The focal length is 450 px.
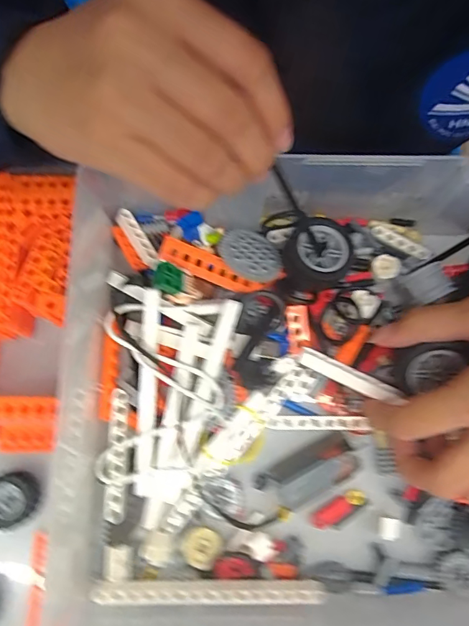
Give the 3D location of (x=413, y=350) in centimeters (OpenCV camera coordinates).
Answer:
(9.6, 2.0, 24.1)

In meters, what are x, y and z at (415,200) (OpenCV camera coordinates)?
(0.110, -0.069, 0.274)

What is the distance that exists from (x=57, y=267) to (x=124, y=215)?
55 mm

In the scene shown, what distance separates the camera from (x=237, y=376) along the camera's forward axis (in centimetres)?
26.1

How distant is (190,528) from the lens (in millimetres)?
255

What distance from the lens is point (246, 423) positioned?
0.869 ft

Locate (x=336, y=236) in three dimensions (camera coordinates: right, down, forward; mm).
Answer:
(62, -47, 275)

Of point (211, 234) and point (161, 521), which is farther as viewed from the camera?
point (211, 234)

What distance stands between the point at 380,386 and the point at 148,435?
0.442ft

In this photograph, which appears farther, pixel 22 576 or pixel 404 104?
pixel 404 104

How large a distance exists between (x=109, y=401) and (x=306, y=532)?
0.136 m

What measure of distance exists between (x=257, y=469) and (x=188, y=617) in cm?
8.2

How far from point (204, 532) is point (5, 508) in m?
0.111

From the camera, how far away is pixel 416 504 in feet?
0.845

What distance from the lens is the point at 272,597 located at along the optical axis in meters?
0.235

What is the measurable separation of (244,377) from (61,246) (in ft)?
0.435

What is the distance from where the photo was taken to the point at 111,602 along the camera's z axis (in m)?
0.234

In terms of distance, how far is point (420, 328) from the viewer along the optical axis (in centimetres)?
23.5

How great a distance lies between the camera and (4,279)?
0.261 m

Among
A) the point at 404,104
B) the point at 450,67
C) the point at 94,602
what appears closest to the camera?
the point at 94,602

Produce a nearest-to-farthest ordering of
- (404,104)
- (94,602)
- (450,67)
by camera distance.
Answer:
(94,602) → (450,67) → (404,104)

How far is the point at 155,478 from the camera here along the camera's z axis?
0.254 meters
